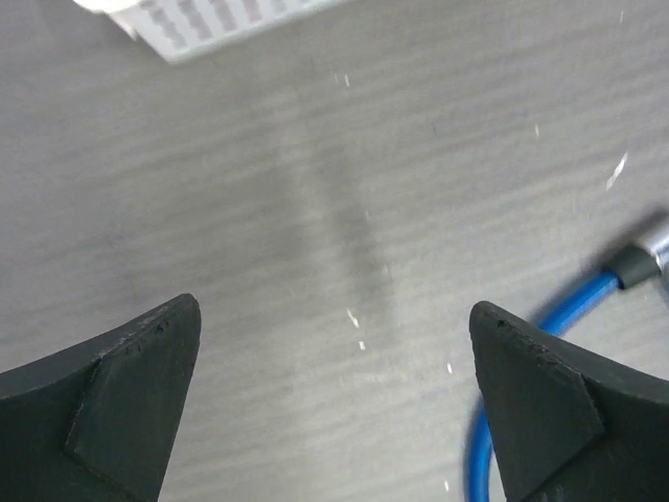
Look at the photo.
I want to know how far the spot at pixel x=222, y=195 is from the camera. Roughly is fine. About 0.28 m
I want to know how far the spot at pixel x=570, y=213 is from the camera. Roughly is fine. About 0.28 m
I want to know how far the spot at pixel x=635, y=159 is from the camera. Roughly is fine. About 0.28 m
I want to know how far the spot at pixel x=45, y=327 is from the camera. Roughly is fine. About 0.28 m
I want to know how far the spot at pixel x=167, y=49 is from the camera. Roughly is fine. About 0.26 m
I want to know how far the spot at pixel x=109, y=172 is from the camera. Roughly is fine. About 0.28 m
